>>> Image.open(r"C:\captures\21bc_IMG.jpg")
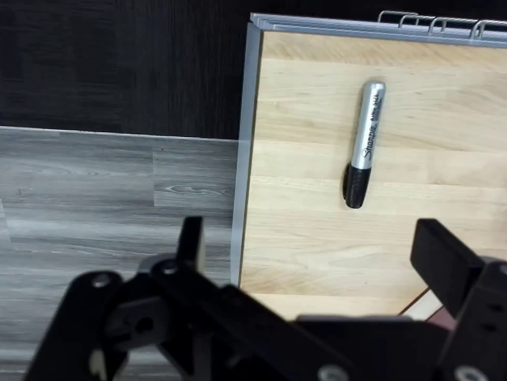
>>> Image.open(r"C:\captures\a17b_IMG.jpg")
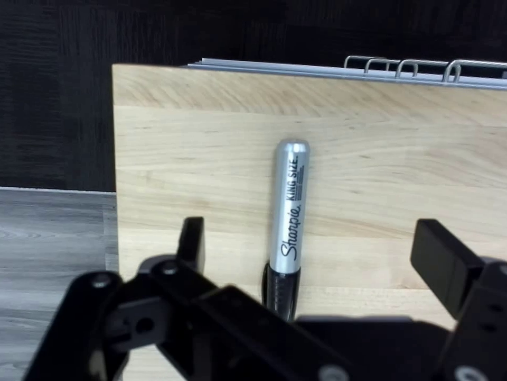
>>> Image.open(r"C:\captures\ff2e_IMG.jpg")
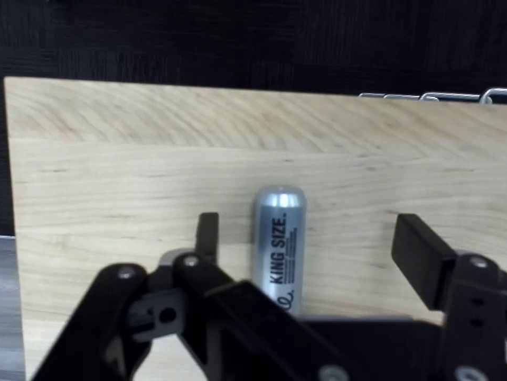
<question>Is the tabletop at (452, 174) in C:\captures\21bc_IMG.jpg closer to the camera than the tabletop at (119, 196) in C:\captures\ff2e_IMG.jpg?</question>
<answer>no</answer>
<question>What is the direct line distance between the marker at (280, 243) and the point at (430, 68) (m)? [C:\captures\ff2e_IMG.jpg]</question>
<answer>about 0.99 metres</answer>
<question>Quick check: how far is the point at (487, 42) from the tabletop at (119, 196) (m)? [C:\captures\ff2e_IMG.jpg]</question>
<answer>about 1.10 metres</answer>
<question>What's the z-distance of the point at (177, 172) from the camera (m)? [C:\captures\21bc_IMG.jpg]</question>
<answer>about 1.34 metres</answer>
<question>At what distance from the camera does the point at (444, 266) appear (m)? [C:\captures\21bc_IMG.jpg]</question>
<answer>about 0.14 metres</answer>
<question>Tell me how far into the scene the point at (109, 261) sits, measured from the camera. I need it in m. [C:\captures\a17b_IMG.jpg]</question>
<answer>about 1.20 metres</answer>
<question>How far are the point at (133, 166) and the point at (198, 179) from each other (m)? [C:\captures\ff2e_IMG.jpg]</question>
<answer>about 0.03 metres</answer>
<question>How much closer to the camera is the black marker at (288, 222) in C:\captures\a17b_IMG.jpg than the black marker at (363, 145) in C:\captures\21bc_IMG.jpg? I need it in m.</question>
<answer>0.16 metres</answer>
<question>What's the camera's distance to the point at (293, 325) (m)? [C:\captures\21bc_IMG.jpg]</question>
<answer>about 0.09 metres</answer>
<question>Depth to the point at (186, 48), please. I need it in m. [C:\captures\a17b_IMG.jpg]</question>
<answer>about 1.02 metres</answer>
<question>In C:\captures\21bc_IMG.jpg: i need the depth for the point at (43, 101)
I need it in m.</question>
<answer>about 1.20 metres</answer>
